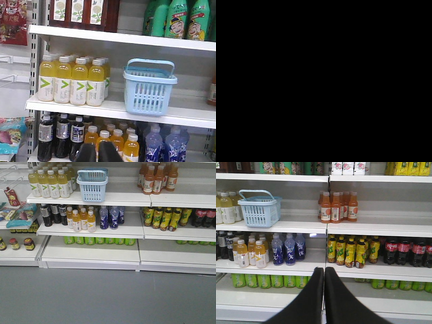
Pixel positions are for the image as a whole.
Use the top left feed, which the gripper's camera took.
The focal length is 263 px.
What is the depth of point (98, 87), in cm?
101.8
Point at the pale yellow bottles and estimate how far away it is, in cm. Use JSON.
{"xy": [73, 82], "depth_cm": 101.1}
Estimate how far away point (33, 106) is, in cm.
102.1
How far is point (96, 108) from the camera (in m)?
1.031
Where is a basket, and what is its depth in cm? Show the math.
Location: (147, 97)
Edges: (125, 85), (172, 89)
Size in pixels = √((172 − 125)² + (89 − 85)²) = 47 px
Real size ≈ 16.9 cm
Distance = focal length × real size ÷ size in pixels = 263 × 16.9 ÷ 47 = 94.6 cm
